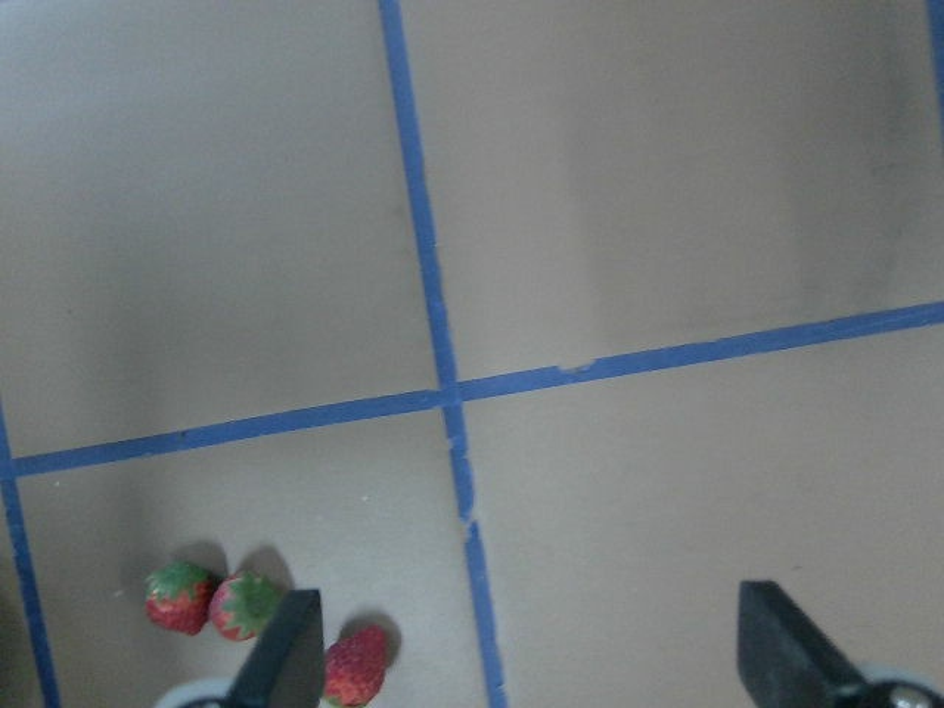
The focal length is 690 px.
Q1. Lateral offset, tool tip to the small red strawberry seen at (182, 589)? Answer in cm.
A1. left 15.4 cm

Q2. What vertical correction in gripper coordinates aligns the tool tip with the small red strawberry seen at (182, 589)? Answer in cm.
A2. down 7.1 cm

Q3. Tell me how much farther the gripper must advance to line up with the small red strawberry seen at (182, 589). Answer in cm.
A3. about 15.8 cm

